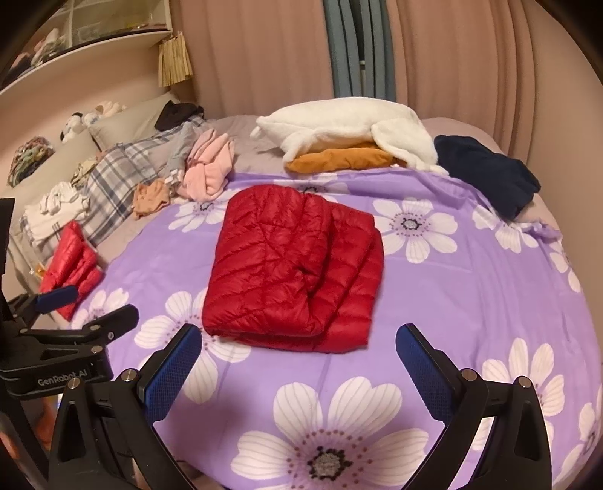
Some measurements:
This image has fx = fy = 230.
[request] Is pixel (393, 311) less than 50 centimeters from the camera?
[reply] yes
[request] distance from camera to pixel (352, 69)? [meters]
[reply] approx. 0.971 meters
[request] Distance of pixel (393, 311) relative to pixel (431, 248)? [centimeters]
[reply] approx. 19.1 centimeters
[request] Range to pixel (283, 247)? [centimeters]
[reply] approx. 31.4 centimeters
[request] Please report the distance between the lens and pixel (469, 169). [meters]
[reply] approx. 0.484 meters
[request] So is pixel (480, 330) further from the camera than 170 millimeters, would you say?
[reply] yes
